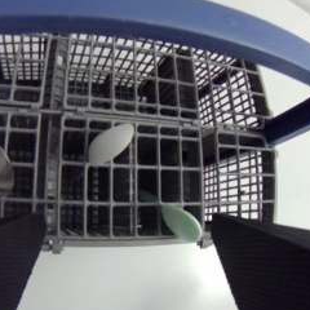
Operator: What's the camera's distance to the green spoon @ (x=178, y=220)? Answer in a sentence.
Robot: The range from the camera to the green spoon @ (x=178, y=220) is 151 millimeters.
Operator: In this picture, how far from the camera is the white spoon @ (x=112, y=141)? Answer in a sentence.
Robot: The distance from the camera to the white spoon @ (x=112, y=141) is 140 millimeters.
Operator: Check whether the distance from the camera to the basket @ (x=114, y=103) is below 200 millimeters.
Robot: Yes.
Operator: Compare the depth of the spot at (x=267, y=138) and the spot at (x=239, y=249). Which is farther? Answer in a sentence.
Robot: Checking the spot at (x=267, y=138) against the spot at (x=239, y=249), the farther from the camera turns out to be the spot at (x=267, y=138).
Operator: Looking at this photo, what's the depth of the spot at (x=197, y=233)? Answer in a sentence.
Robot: The estimated depth of the spot at (x=197, y=233) from the camera is 145 millimeters.
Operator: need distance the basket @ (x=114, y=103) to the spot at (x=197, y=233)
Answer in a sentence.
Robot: The estimated distance from the spot at (x=197, y=233) to the basket @ (x=114, y=103) is 86 millimeters.
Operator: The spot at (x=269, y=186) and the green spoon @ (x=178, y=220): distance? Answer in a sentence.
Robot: The actual distance between the spot at (x=269, y=186) and the green spoon @ (x=178, y=220) is close to 90 millimeters.
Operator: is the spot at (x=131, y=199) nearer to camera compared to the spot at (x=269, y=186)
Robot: Yes.
